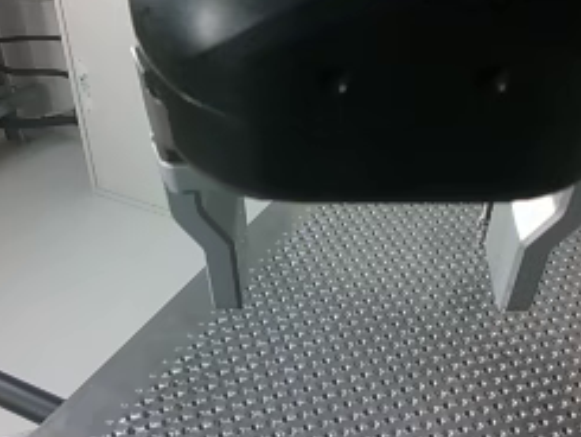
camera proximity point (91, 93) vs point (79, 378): point (79, 378)
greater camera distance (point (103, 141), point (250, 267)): point (103, 141)
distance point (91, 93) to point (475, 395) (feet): 5
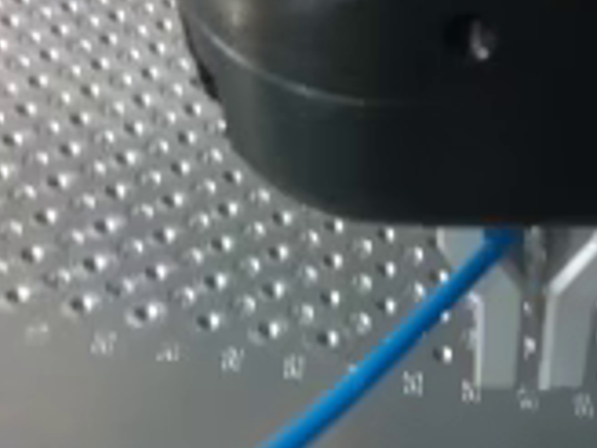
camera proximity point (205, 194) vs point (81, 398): point (81, 398)
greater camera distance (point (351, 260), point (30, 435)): point (351, 260)
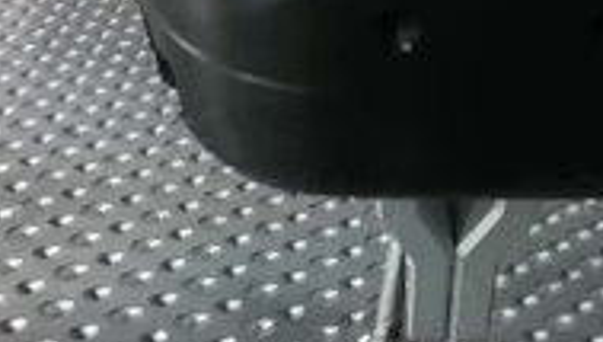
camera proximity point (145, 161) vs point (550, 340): point (550, 340)
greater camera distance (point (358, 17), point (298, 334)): point (298, 334)
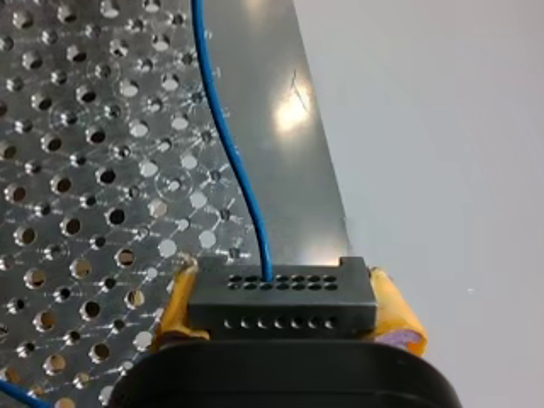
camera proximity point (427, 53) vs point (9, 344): point (9, 344)
